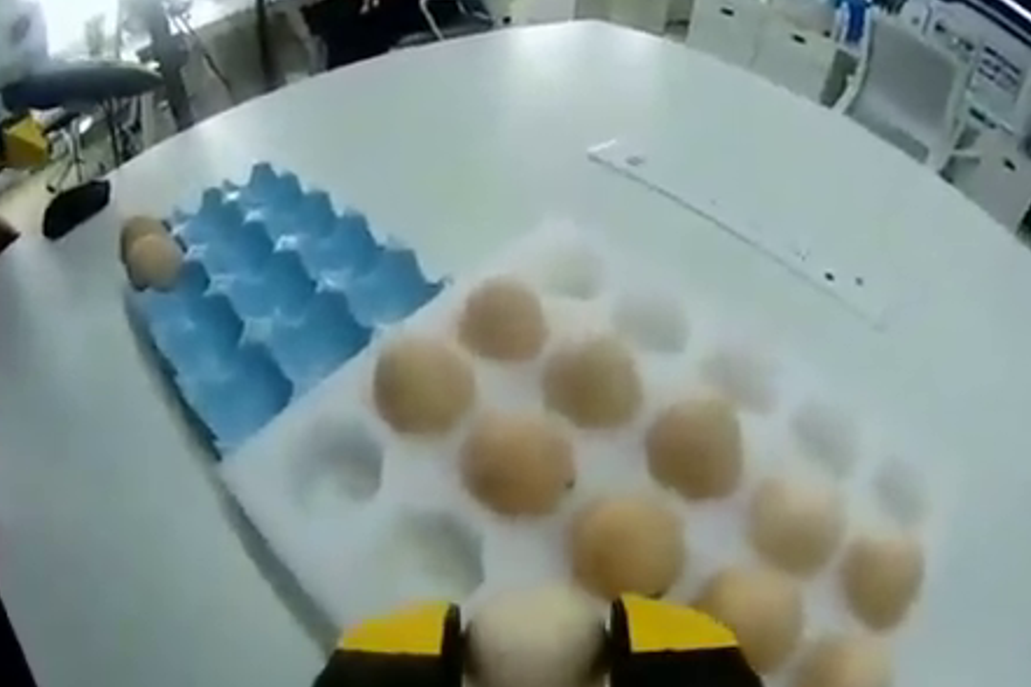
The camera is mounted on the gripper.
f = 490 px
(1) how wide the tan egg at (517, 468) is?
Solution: approximately 4.4 centimeters
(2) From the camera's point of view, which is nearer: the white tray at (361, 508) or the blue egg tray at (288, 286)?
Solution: the white tray
